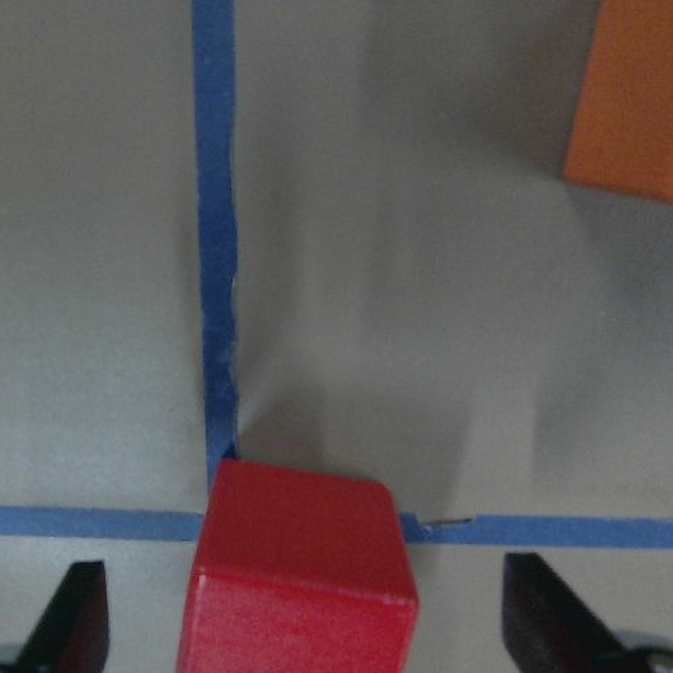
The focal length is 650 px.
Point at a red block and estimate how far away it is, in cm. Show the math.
Position in the image: (303, 585)
Endpoints: (194, 564), (416, 596)
Apparent size = sqrt((416 - 194)**2 + (596 - 564)**2) = 224 px
True size ~ 4.8 cm
Distance from the camera = focal length * true size / apparent size = 650 * 4.8 / 224 = 13.9 cm
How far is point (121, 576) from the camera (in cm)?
20.1
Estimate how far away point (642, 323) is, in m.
0.166
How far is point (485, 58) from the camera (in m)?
0.150
